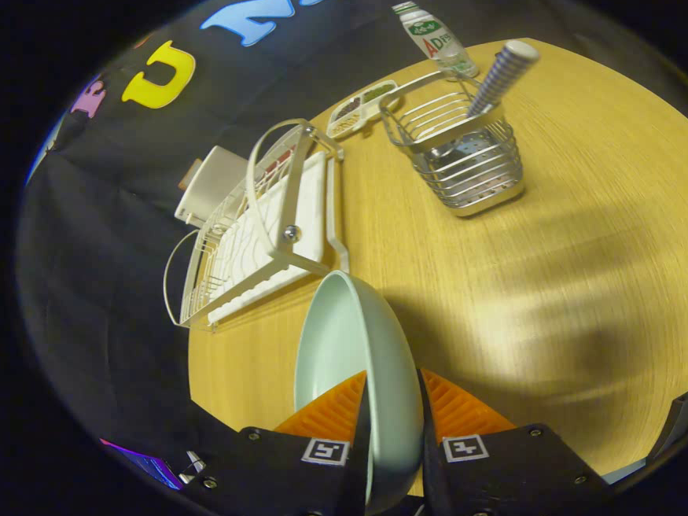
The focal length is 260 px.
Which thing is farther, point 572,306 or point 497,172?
point 497,172

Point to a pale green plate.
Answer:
(348, 348)

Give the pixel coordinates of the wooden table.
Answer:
[592,239]

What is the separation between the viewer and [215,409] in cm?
38.5

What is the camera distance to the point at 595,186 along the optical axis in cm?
11.8

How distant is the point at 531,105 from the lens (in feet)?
0.593

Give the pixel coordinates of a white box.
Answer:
(210,185)

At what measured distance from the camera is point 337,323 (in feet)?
0.701

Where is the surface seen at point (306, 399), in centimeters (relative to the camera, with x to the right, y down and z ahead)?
(-4.2, 14.9, 20.7)

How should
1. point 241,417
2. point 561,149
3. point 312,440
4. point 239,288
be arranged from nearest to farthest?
point 312,440 < point 561,149 < point 239,288 < point 241,417

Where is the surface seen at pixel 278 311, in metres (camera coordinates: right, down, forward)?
(-0.086, 0.076, 0.318)

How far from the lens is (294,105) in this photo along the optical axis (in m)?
0.603

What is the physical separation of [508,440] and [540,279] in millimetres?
128

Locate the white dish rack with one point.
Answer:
(262, 230)

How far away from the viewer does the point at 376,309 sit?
4.72 inches

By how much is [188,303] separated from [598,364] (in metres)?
0.614

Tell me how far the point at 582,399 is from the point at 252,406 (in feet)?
1.262

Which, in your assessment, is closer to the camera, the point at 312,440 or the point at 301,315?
the point at 312,440

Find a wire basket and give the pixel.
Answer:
[462, 148]

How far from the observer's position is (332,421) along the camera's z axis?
82mm

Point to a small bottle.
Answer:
[438,38]

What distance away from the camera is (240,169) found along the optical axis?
0.582 meters

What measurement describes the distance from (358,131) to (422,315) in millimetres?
352
